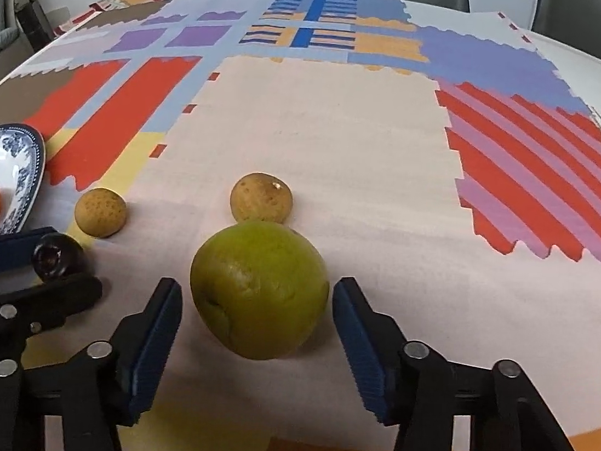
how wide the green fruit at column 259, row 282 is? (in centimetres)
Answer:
4.6
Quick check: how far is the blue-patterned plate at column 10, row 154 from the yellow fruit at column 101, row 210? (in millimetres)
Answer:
147
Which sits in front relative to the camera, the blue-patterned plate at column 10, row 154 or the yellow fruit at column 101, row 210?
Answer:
yellow fruit
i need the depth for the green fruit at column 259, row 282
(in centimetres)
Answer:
9.6
